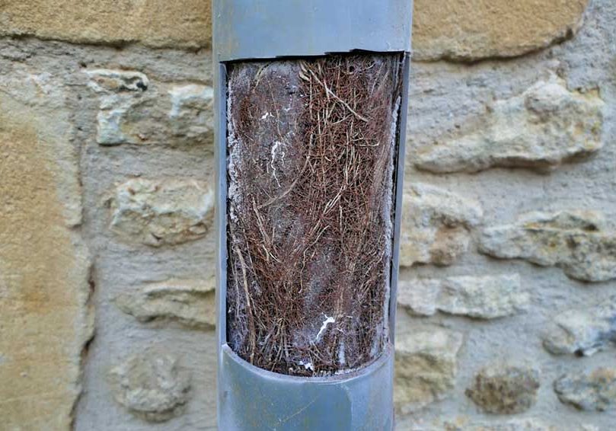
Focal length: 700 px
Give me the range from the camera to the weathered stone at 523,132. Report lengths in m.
Approximately 0.470 metres.
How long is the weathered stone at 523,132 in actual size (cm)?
Approximately 12.8 centimetres.
